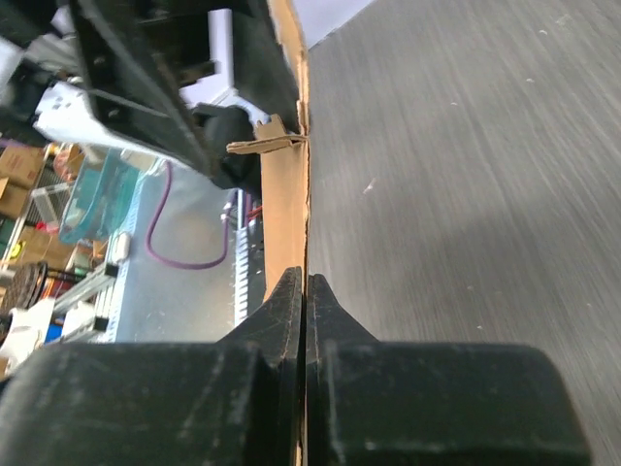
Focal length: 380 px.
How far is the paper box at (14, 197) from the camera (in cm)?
368.5
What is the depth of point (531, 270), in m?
0.301
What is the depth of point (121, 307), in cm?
74.1
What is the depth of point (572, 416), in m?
0.032
